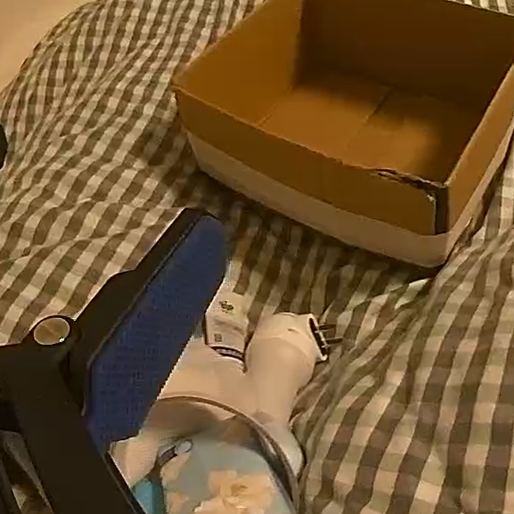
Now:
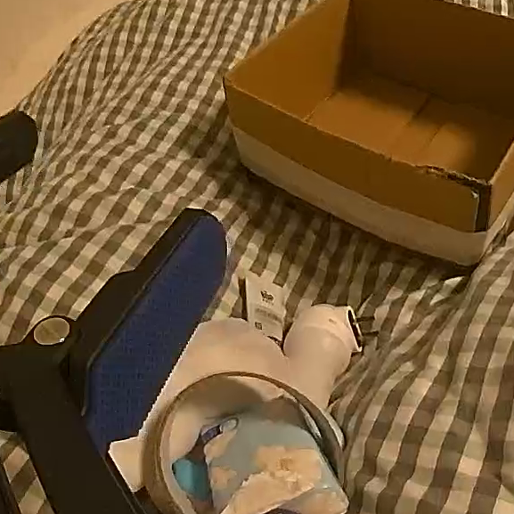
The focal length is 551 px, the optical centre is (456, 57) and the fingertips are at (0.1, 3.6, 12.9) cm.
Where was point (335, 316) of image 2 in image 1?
[296, 325]
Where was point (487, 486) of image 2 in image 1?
[446, 513]
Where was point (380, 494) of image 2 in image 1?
out of view
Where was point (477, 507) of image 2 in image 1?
out of view
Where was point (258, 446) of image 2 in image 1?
[210, 471]
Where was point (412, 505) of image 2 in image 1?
out of view
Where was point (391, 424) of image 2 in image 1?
[348, 444]
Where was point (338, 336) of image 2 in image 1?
[298, 346]
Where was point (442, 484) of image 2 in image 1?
[399, 510]
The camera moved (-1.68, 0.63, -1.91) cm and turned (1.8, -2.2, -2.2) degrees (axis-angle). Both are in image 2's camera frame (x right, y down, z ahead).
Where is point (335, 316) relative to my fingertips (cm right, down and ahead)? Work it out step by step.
Same point in image 1: (296, 325)
Lens distortion: too large to triangulate
Estimated depth ~ 32.1 cm
Right of the camera ~ -7.8 cm
Down from the camera ~ 16.7 cm
From the fingertips = (right, down, depth) - fingertips = (-7.8, 16.7, 32.1) - (0.1, 3.6, 12.9) = (-7.9, 13.1, 19.2) cm
Is that point where the fingertips would close? no
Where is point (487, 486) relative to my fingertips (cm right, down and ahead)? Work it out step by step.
Same point in image 1: (446, 513)
Lens distortion: too large to triangulate
Estimated depth ~ 16.3 cm
Right of the camera ~ 1.2 cm
Down from the camera ~ 16.4 cm
From the fingertips = (right, down, depth) - fingertips = (1.2, 16.4, 16.3) - (0.1, 3.6, 12.9) = (1.1, 12.8, 3.4) cm
Is that point where the fingertips would close? no
